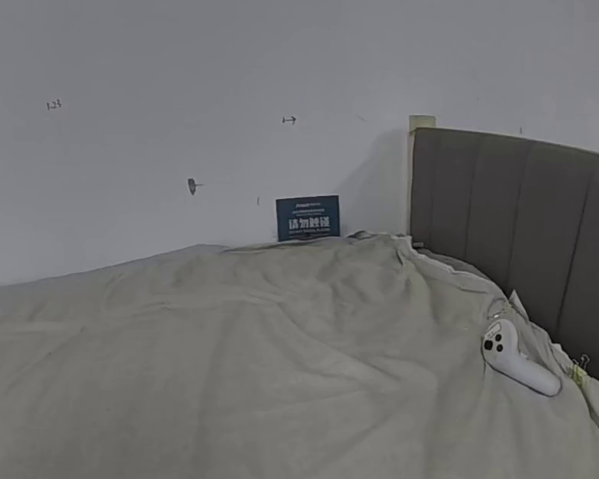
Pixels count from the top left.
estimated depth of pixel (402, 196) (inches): 50
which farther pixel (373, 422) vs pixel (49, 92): pixel (49, 92)
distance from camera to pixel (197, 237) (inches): 47
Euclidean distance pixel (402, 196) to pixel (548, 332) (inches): 29
